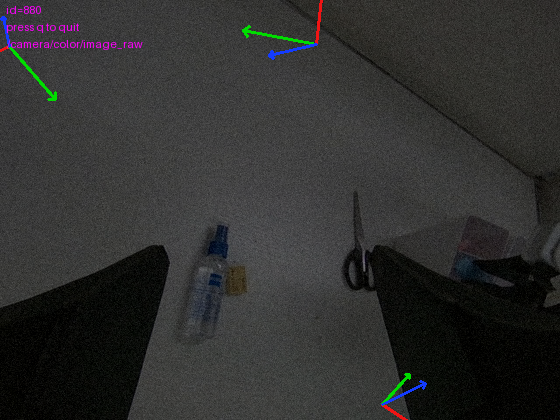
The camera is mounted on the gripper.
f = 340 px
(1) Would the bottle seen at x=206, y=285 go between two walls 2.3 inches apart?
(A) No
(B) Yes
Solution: B
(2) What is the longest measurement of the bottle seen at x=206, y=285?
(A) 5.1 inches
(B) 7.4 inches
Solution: A
